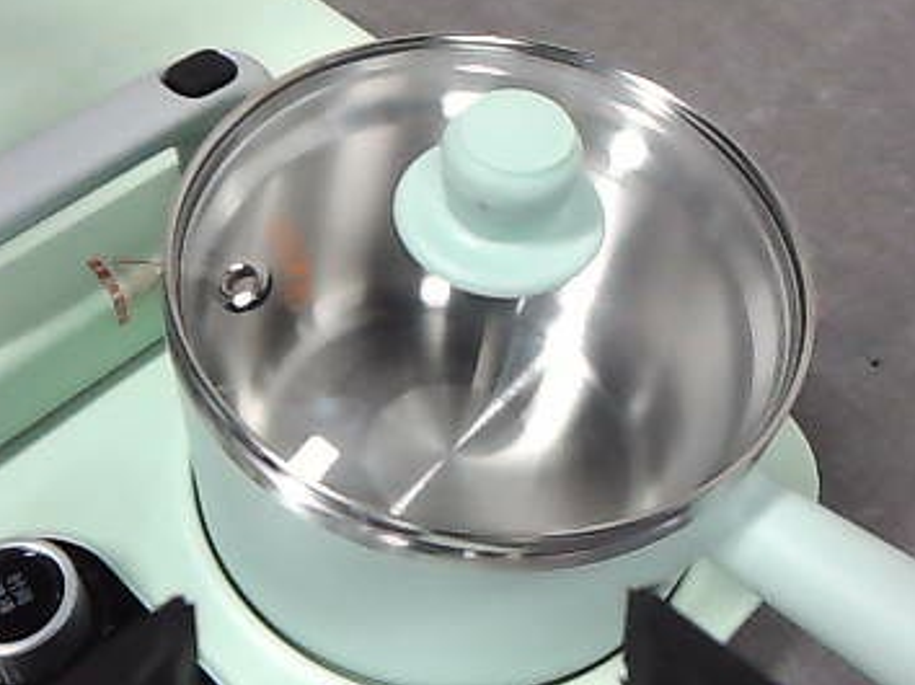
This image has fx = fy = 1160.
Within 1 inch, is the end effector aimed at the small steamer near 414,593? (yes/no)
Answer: no
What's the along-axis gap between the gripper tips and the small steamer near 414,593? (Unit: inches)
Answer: 4.7 inches
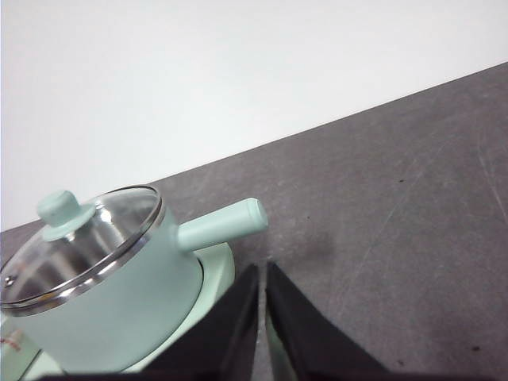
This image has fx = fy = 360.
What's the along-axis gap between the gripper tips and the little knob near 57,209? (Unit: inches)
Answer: 6.5 inches
